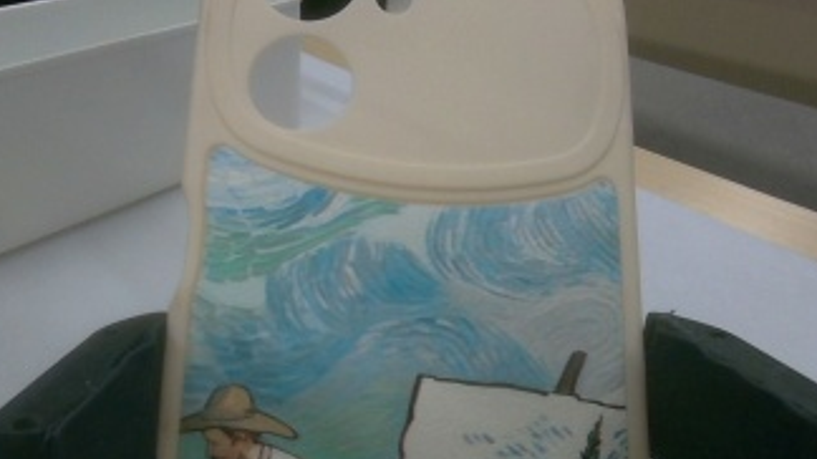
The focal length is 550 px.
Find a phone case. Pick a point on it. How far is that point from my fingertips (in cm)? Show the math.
Where the fingertips would meet: at (398, 331), depth: about 11.2 cm
Phone case: at (404, 450), depth: about 7.1 cm
Ahead = object depth - fingertip depth = 7.1 - 11.2 = -4.1 cm
Right of the fingertips: about -0.2 cm
Down from the fingertips: about 1.3 cm
Straight-line distance = sqrt(ahead^2 + right^2 + down^2) = sqrt((-4.1)^2 + (-0.2)^2 + 1.3^2) = 4.3 cm
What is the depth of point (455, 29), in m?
0.085
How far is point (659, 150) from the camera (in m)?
1.819
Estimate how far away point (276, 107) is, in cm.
35.5
